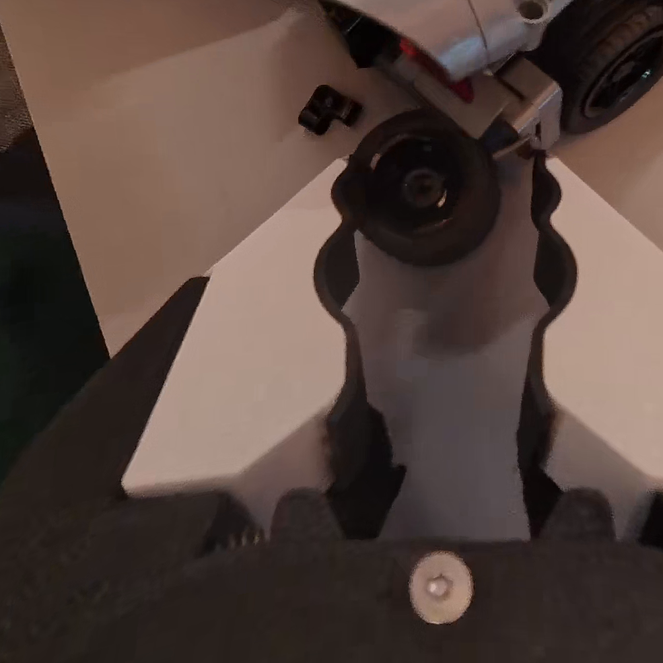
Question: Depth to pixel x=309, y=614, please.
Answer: About 5.6 cm from the camera.

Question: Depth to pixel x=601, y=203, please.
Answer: About 9.8 cm from the camera.

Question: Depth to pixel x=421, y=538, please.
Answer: About 16.9 cm from the camera.

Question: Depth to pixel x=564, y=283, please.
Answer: About 9.2 cm from the camera.

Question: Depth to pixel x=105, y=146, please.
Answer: About 20.6 cm from the camera.

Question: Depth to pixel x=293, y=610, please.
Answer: About 5.6 cm from the camera.

